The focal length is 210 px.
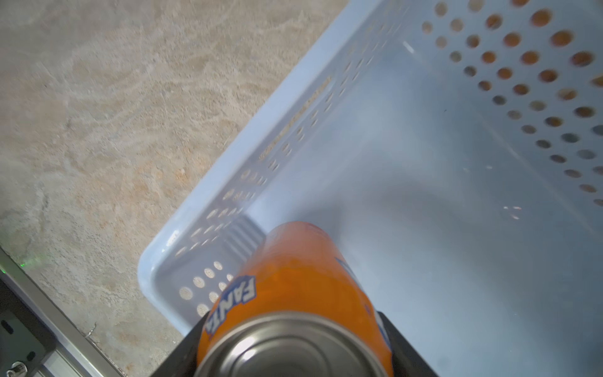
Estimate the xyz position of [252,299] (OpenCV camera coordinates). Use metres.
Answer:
(-0.012, 0.027, 0.062)

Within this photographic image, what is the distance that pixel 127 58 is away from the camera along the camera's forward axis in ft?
0.661

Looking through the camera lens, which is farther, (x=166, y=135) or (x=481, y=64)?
(x=166, y=135)

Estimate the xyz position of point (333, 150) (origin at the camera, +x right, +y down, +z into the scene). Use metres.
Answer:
(0.036, -0.040, 0.186)

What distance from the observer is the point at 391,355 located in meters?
0.069

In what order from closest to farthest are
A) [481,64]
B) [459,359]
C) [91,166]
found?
1. [481,64]
2. [459,359]
3. [91,166]

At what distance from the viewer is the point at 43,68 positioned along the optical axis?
20.7cm

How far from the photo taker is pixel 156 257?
0.386 feet

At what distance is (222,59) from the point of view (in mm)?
195

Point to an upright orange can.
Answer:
(293, 287)

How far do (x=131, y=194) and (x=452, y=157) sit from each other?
29.5 cm

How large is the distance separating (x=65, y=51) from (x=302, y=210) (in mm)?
271

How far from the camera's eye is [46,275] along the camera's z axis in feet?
0.712

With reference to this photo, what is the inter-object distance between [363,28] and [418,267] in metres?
0.175

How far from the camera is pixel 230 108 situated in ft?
0.643

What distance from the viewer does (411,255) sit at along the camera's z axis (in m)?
0.186

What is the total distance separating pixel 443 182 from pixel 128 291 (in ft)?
1.021

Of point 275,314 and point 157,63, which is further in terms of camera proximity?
point 157,63
